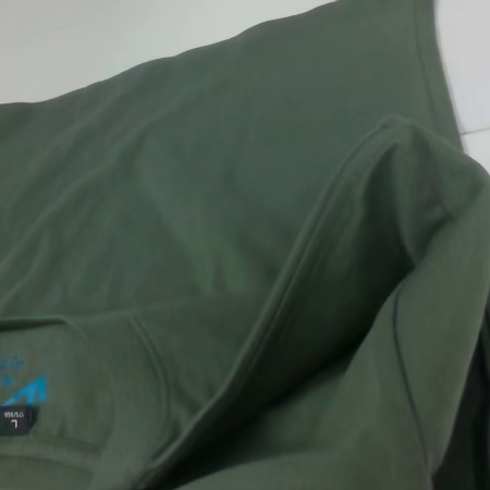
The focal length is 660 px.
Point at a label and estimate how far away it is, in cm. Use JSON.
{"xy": [14, 418], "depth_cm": 31.8}
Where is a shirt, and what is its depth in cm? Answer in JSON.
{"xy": [178, 218], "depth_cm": 37.6}
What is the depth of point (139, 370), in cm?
30.5
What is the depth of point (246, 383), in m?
0.28
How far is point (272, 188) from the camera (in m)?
0.36
